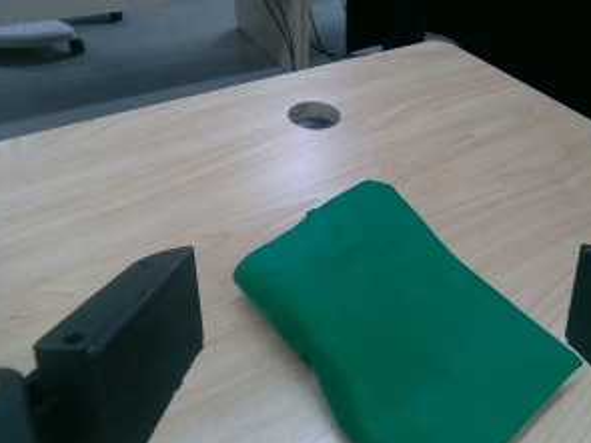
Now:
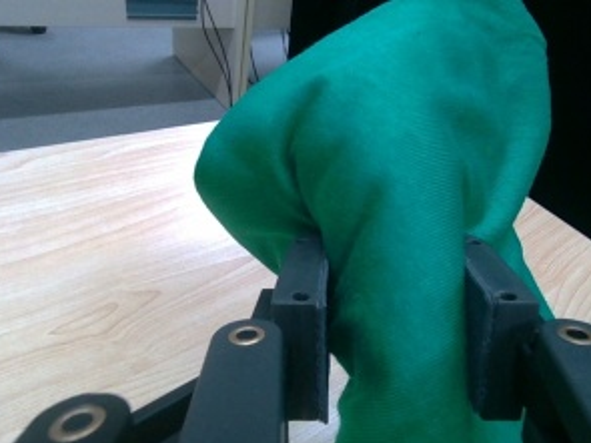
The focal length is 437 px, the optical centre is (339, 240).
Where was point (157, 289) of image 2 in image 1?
[227, 232]
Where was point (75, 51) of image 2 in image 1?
[148, 34]
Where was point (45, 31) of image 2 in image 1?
[121, 17]
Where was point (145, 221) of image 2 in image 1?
[213, 172]
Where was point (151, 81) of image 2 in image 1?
[218, 55]
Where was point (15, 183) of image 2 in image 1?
[101, 146]
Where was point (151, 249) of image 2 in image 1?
[220, 197]
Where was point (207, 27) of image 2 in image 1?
out of view
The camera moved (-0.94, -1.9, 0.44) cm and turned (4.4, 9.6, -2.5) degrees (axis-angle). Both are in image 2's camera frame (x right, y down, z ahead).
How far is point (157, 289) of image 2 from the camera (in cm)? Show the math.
Match in image 1: (227, 232)
Lens distortion: small
Corrected for the turn = (227, 232) rotated by (-4.4, -9.6, 2.5) degrees = (144, 259)
Disparity in y = 259 - 289 = -30 px
Pixels from centre = 259 - 240 = 19 px
Depth = (focal length × move down - pixels from centre × move ahead) / disparity = (437 × (-1.9) - 19 × 0.44) / (-30) = (-830.3 - 8.36) / (-30) = -838.66 / (-30) = 28.0 cm
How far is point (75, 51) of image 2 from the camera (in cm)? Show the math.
Match in image 1: (148, 34)
Lens distortion: small
Corrected for the turn = (148, 34) rotated by (-4.4, -9.6, 2.5) degrees = (71, 47)
Disparity in x = 71 - 75 = -4 px, too small to triangulate
Depth by eye ≈ 171.0 cm
